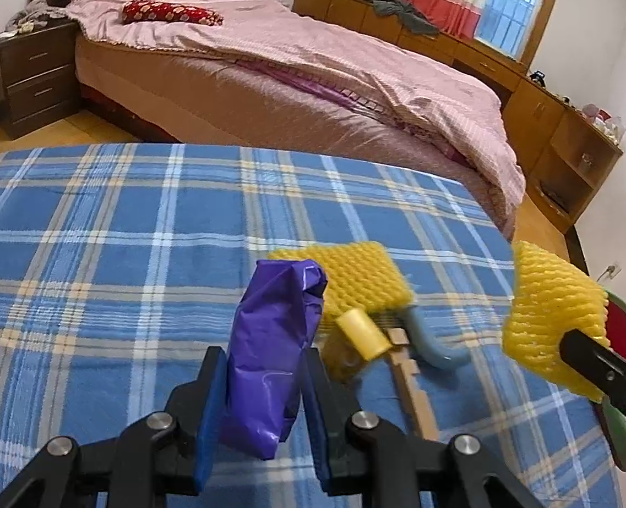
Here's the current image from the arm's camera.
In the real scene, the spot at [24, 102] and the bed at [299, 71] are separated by 1.284 meters, point to point.
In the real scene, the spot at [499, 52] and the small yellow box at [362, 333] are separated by 3.650 meters, point to point.
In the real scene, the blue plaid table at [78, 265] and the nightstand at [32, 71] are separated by 1.572 meters, point to point.
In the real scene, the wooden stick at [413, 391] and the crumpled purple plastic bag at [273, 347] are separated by 0.103 meters, point to point.
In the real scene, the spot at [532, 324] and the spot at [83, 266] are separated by 0.266 meters, point to point.
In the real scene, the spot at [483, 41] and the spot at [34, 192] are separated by 3.732 meters, point to point.
